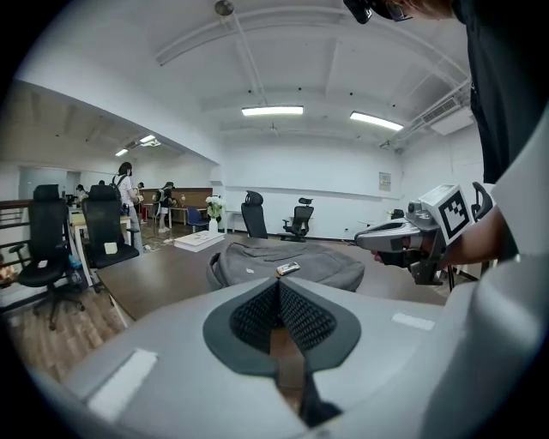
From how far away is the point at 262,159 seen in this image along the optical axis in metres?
3.522

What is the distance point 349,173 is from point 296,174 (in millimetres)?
1527

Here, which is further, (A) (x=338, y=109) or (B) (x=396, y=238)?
(A) (x=338, y=109)

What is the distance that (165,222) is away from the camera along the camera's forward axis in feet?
11.708

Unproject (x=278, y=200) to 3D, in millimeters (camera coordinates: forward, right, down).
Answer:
(3627, 48, -441)

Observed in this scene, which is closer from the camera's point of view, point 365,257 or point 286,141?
point 365,257

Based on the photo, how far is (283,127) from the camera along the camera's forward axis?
3073 millimetres

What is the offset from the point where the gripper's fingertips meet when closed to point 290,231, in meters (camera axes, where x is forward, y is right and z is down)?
(2.804, 0.304, 0.296)

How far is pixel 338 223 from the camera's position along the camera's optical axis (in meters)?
3.498

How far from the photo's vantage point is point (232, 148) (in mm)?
3591

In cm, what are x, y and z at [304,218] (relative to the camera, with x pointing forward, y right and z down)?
(288.8, 62.2, 5.6)

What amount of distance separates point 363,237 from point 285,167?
11.718 ft

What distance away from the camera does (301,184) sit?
348.0cm

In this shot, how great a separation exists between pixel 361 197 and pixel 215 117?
15.262ft

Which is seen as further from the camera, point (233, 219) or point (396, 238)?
point (233, 219)

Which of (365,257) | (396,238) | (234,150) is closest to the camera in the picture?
(396,238)

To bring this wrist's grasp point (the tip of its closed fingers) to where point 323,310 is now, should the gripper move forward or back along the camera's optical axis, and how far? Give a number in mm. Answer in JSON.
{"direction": "back", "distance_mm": 55}

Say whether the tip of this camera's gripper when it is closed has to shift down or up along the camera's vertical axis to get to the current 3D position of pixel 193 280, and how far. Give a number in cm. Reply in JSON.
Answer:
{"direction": "down", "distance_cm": 15.1}

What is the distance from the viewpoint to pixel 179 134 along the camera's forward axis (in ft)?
6.470

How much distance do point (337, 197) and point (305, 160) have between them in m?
1.364

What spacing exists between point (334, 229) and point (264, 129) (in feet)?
11.286

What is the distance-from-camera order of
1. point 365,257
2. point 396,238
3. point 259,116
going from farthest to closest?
point 259,116
point 365,257
point 396,238

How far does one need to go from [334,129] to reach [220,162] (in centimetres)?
337.7

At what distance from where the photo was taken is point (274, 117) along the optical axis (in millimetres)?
2850

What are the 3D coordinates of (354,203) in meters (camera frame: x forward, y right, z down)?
(3.384, 2.241, -0.348)

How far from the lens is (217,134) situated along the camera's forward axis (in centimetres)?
316.0

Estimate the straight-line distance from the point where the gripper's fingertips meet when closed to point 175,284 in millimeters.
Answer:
396
